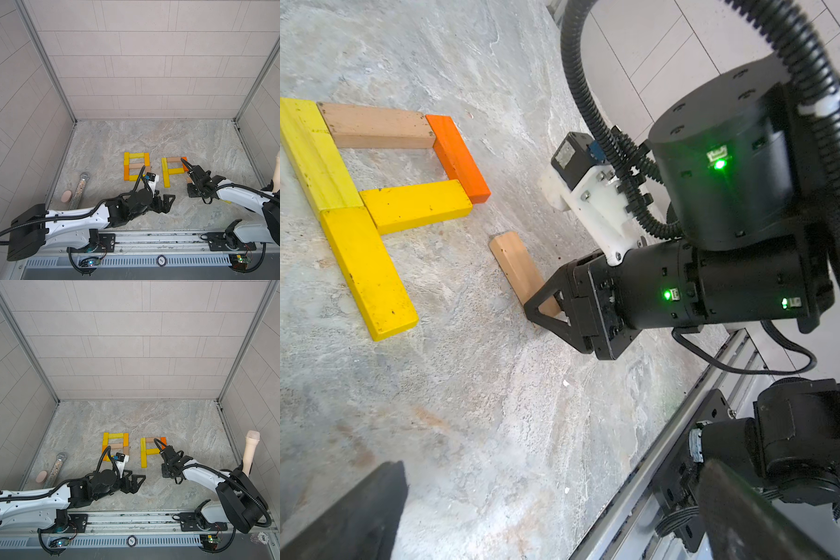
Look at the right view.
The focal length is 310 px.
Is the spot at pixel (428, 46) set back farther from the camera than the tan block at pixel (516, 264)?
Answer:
Yes.
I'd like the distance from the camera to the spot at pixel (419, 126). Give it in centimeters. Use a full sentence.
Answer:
From the viewpoint of this photo, the spot at pixel (419, 126) is 29.5 centimeters away.
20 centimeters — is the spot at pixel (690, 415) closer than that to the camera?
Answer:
No.
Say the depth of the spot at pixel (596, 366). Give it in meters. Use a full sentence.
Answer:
The estimated depth of the spot at pixel (596, 366) from the camera is 0.324 meters.
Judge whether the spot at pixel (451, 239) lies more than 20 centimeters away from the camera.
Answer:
Yes.
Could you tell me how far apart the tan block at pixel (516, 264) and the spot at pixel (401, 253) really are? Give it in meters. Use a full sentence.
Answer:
The tan block at pixel (516, 264) and the spot at pixel (401, 253) are 0.099 meters apart.
